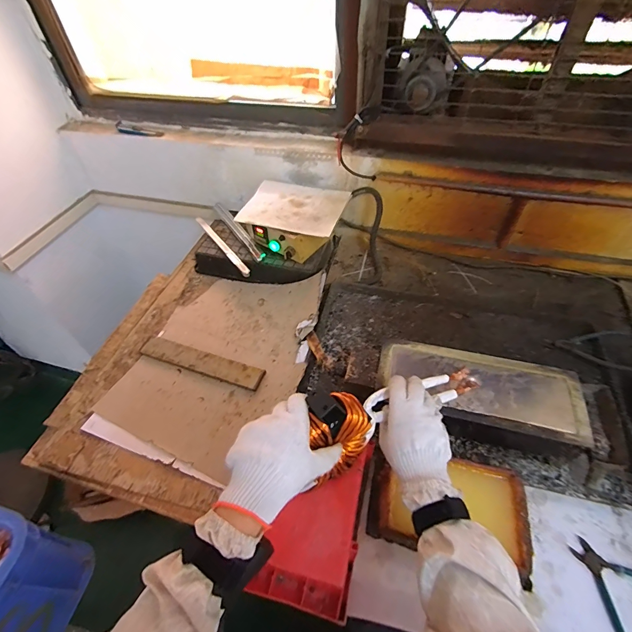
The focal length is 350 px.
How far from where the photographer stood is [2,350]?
5.217 ft

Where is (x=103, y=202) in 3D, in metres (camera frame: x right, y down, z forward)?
(-0.802, -0.429, 1.313)

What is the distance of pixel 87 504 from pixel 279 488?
1.345m

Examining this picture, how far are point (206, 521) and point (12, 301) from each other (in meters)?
1.539

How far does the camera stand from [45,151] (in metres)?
1.119

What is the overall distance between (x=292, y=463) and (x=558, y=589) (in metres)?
0.452

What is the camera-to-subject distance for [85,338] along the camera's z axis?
68.25 inches

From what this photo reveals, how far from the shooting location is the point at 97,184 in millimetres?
1228

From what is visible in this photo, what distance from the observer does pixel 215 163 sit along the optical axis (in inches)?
42.50

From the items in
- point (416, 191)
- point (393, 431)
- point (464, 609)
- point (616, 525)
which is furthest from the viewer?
point (416, 191)

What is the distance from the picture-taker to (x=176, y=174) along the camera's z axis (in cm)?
115.3

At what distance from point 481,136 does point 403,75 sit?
239 millimetres

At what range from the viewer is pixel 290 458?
0.359m

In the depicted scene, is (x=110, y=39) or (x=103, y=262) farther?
(x=103, y=262)

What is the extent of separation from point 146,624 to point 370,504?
36.9 centimetres

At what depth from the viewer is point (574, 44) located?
25.46 inches

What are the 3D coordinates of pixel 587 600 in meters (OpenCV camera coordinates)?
(0.377, 0.394, 0.482)

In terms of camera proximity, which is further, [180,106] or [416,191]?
[180,106]

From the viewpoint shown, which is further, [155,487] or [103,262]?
[103,262]

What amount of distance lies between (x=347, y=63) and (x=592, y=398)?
87.1 centimetres

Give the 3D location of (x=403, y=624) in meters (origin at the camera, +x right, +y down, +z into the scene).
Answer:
(0.113, 0.397, 0.447)

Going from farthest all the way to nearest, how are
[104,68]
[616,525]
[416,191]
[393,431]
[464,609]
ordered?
[104,68] > [416,191] > [616,525] > [393,431] > [464,609]

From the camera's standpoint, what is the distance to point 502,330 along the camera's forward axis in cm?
80.0
